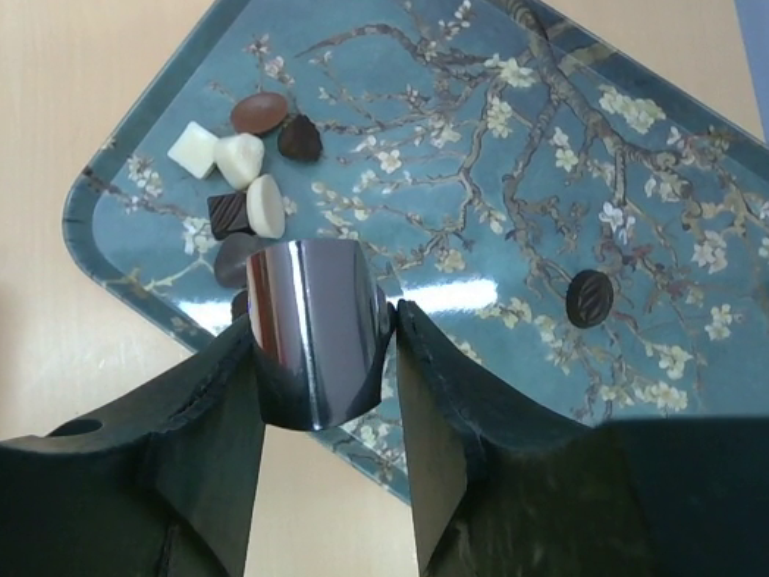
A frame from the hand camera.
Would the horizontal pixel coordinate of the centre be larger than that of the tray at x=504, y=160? No
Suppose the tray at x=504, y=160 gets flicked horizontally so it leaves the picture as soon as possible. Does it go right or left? Right
